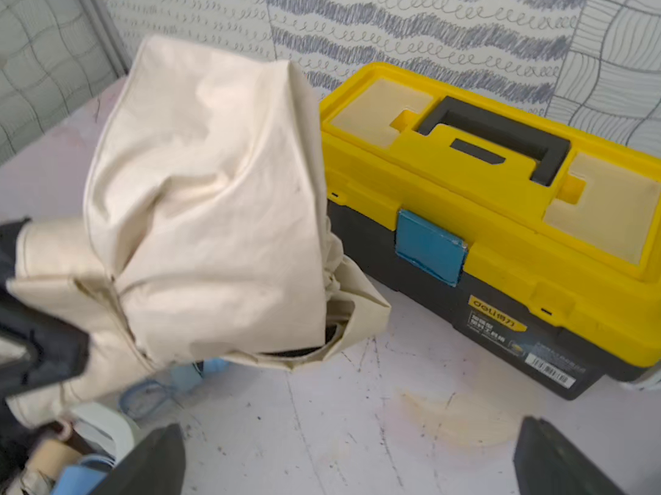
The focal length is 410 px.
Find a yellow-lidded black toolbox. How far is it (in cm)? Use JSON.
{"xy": [528, 226], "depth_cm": 31.4}
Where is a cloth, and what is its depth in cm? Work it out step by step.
Location: (198, 264)
Edge pixels: (17, 247), (324, 180)
Apparent size = √((324 − 17)² + (247 − 180)²) = 314 px
Actual size ≈ 10.8 cm
Distance = focal length × actual size / apparent size = 410 × 10.8 / 314 = 14.1 cm
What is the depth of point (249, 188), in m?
0.13
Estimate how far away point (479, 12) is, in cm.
48.9
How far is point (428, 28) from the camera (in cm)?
52.7
